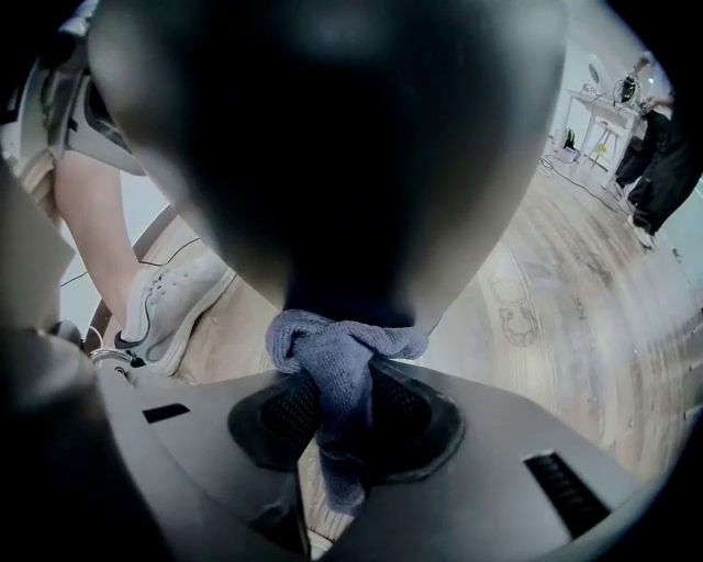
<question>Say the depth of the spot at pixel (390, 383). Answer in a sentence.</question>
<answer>The spot at pixel (390, 383) lies at roughly 3 in from the camera.</answer>
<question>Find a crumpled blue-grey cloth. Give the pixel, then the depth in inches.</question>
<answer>(341, 346), 3 in</answer>
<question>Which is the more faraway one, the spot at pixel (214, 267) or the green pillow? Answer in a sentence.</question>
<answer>I can't see the green pillow here.</answer>
